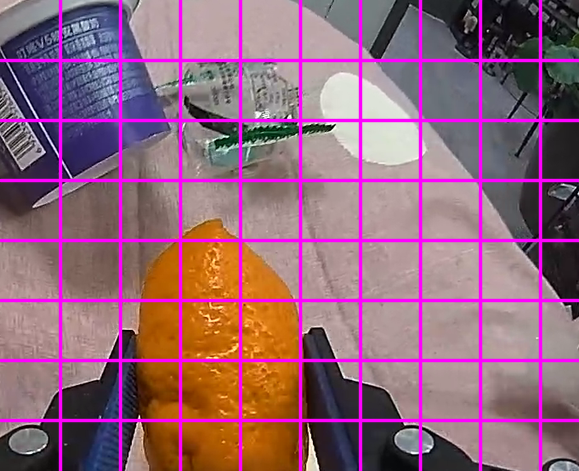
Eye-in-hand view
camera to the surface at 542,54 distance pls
189.5 cm, roughly.

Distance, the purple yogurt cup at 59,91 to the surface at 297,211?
About 13.1 cm, straight-line.

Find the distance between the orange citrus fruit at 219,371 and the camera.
Looks like 10.1 cm.

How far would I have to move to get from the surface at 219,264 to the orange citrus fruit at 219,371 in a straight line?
Estimated: 2.6 cm.

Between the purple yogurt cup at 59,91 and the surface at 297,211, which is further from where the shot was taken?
My answer is the surface at 297,211.

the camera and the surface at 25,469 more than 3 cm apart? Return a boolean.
True

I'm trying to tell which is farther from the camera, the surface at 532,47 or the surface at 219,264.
The surface at 532,47 is further.

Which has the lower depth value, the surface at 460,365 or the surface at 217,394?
The surface at 217,394, by the look of it.

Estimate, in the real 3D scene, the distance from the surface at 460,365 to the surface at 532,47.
Around 215.2 cm.

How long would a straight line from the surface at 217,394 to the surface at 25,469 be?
They're about 4.2 cm apart.

